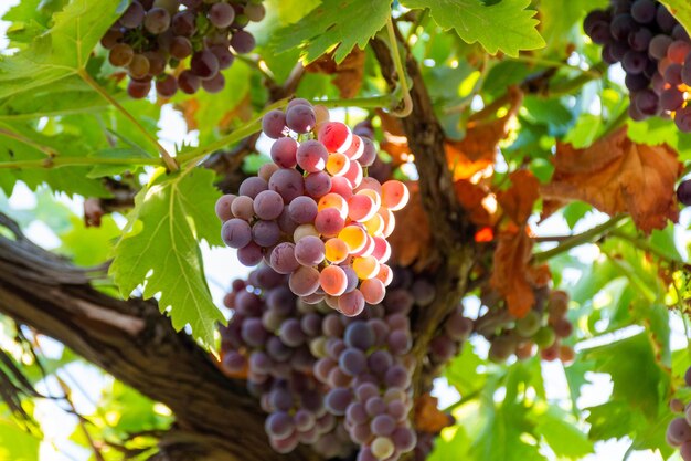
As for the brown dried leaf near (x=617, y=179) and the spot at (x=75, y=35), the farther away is the brown dried leaf near (x=617, y=179).
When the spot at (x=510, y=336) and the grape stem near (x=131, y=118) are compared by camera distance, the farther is the spot at (x=510, y=336).
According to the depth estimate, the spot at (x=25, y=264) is 113.1 centimetres from the camera.
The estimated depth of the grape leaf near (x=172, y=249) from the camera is 90.6 centimetres.
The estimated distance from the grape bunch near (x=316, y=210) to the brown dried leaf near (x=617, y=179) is 34.2 centimetres.
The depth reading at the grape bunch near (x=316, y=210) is 77.3 centimetres.
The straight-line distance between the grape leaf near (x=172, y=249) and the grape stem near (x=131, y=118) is 8.3 centimetres.
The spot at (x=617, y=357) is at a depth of 112.2 centimetres.
